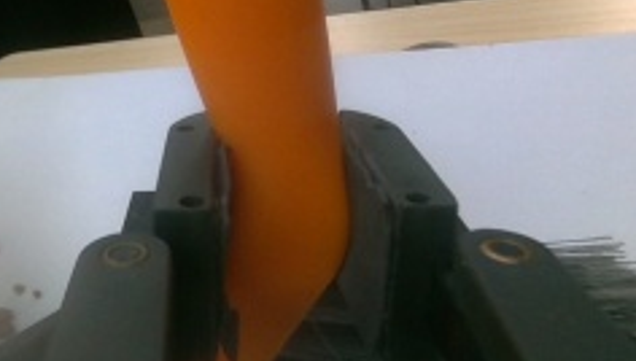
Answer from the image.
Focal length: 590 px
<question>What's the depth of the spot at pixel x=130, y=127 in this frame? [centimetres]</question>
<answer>40.4cm</answer>
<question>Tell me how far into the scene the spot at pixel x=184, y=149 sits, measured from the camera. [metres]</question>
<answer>0.087m</answer>
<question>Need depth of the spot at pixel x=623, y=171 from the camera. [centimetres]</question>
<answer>26.3cm</answer>
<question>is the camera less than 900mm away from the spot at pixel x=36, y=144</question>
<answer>yes</answer>
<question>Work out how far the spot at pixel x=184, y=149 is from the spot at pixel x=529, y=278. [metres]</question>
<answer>0.049m</answer>
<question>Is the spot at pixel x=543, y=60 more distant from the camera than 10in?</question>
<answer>yes</answer>
